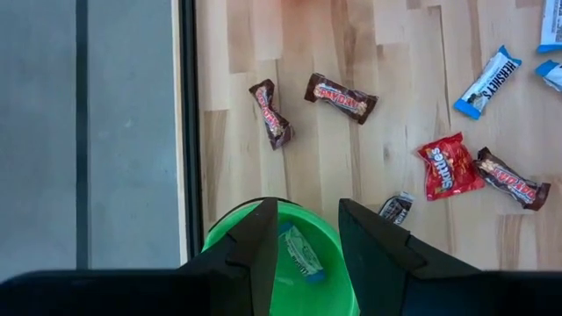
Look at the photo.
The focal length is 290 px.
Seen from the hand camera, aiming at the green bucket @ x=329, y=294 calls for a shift down.
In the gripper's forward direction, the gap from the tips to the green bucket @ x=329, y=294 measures 17.8 centimetres.
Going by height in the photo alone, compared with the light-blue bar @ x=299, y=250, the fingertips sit higher.
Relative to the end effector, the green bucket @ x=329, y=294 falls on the right.
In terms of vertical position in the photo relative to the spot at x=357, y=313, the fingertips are further up.
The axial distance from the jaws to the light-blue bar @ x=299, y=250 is 22.7 centimetres.
